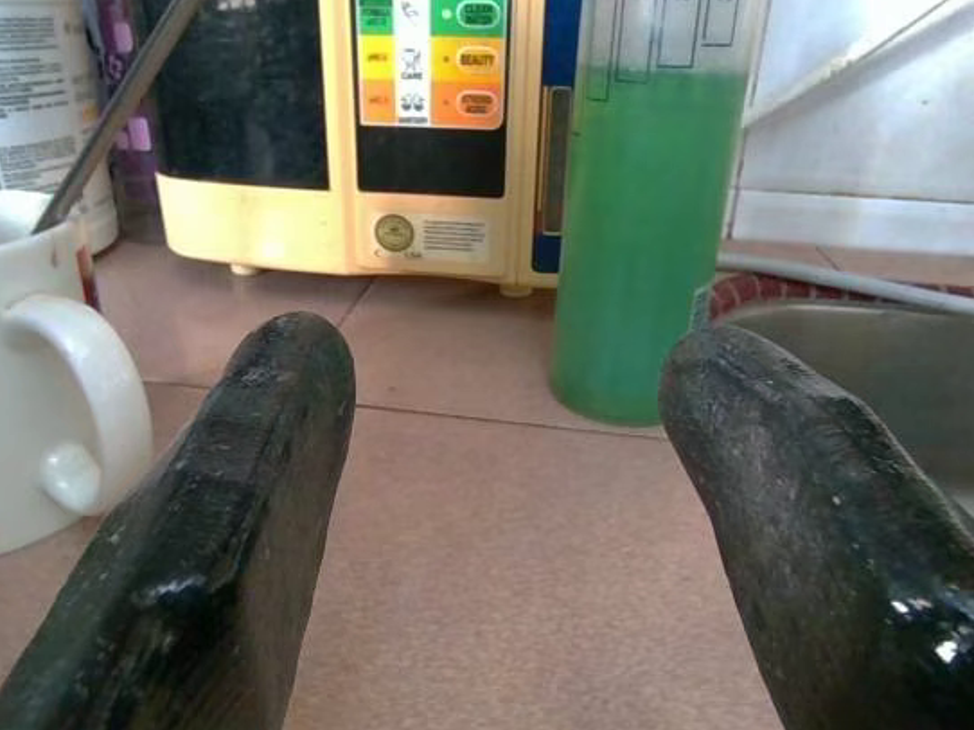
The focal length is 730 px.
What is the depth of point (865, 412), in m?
0.07
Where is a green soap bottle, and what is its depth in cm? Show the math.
Position in the image: (647, 175)
Edge pixels: (571, 137), (736, 152)
Apparent size = √((736 - 571)² + (152 - 137)²) = 166 px
True size ≈ 5.6 cm
Distance = focal length · true size / apparent size = 730 · 5.6 / 166 = 24.6 cm
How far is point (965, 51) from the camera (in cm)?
44.3
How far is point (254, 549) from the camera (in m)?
0.06
